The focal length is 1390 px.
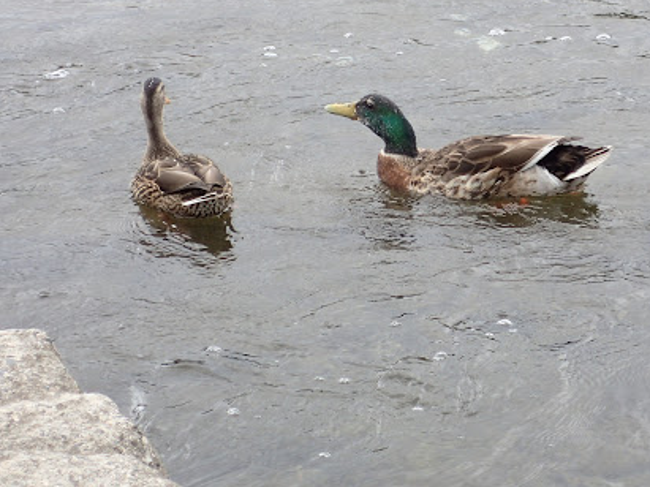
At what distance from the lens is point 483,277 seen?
6.88 m

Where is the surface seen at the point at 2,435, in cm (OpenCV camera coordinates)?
(-99, 59, 435)

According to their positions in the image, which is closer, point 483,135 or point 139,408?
point 139,408

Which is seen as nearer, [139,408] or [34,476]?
[34,476]

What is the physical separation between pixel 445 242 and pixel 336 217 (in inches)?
26.2

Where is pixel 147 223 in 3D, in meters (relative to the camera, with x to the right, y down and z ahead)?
(-0.99, -0.11, 7.84)

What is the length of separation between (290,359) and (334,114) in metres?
3.00

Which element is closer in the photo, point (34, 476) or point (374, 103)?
point (34, 476)

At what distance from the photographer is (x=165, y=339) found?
252 inches

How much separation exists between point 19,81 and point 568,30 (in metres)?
3.87

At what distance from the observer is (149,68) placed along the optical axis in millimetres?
9712

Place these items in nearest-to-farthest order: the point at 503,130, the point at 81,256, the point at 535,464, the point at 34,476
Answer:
1. the point at 34,476
2. the point at 535,464
3. the point at 81,256
4. the point at 503,130

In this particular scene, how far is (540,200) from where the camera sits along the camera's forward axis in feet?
26.2

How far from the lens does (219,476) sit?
207 inches

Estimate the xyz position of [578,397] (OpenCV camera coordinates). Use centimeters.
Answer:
(103, 63, 565)

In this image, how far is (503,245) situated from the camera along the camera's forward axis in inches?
289

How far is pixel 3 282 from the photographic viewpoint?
7035mm

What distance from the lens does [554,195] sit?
7938 millimetres

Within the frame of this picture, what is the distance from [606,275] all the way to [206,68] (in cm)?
386

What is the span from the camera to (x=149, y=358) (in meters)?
6.22

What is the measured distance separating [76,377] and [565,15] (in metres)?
5.44

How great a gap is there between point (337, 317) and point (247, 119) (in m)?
2.70

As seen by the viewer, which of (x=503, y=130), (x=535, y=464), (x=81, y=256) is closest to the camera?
(x=535, y=464)
